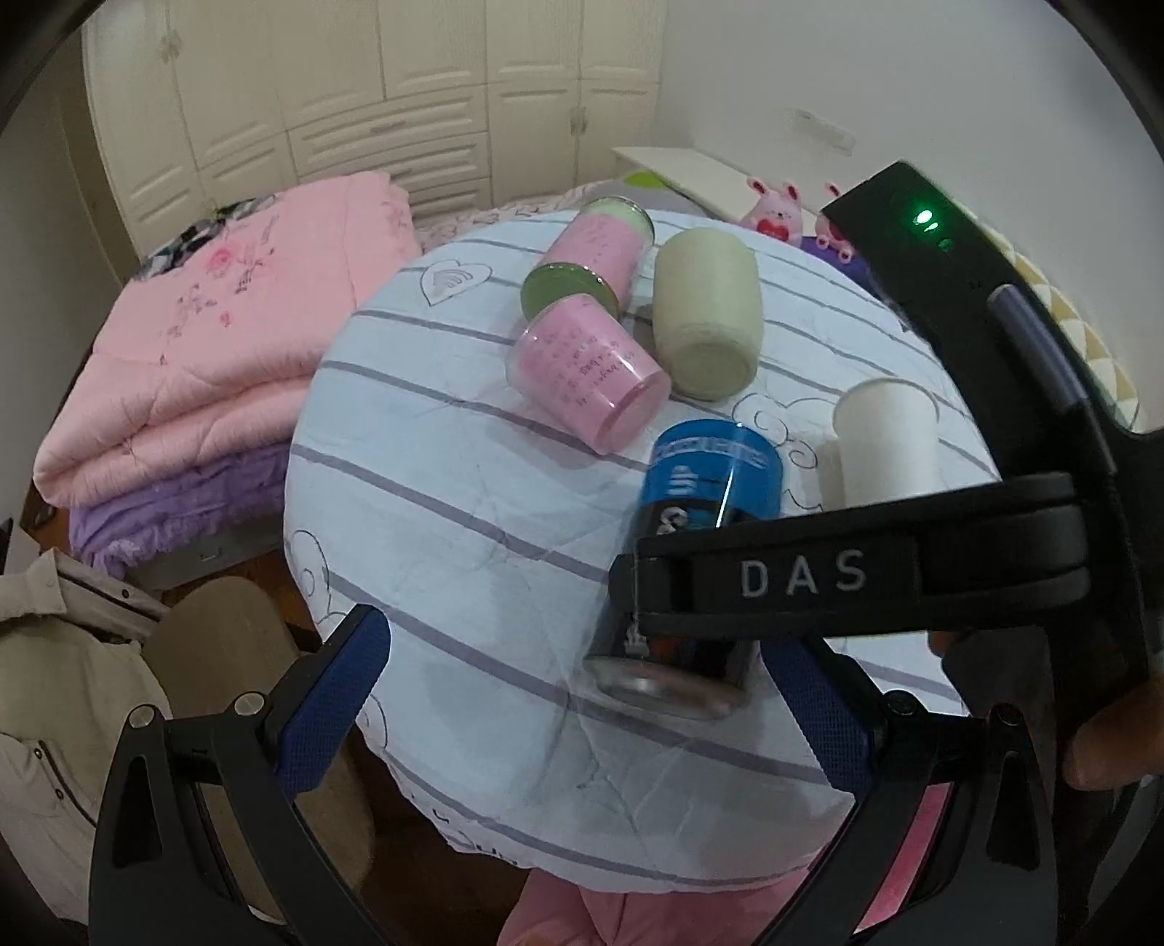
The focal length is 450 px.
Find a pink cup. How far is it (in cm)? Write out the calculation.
Pixel: (575, 362)
Edges: (530, 323), (650, 420)
Size in pixels = √((650 - 530)² + (420 - 323)²) = 154 px
True size ≈ 8.1 cm
Distance = focal length · true size / size in pixels = 450 · 8.1 / 154 = 23.7 cm
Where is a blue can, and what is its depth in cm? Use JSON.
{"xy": [713, 474], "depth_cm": 16.4}
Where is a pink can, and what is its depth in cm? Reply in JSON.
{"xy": [596, 257], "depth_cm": 25.3}
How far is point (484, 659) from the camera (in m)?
0.18
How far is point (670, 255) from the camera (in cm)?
26.8
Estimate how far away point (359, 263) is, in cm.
72.5
